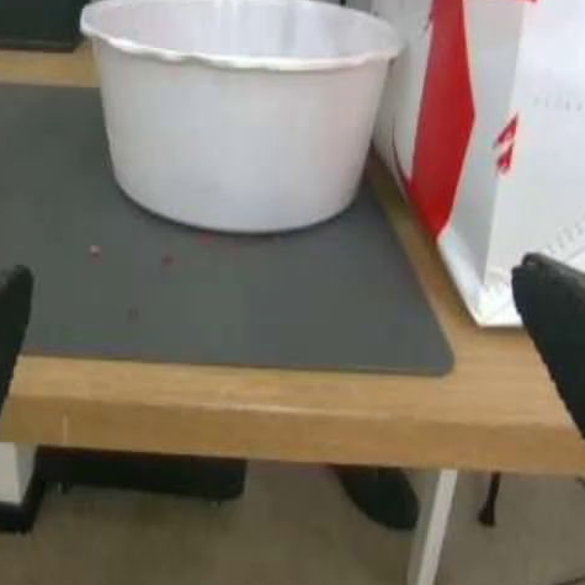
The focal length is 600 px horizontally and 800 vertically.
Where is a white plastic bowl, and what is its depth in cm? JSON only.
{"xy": [239, 96], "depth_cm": 34.9}
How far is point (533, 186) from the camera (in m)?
0.296
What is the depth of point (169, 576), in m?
1.210
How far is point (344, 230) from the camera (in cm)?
40.9
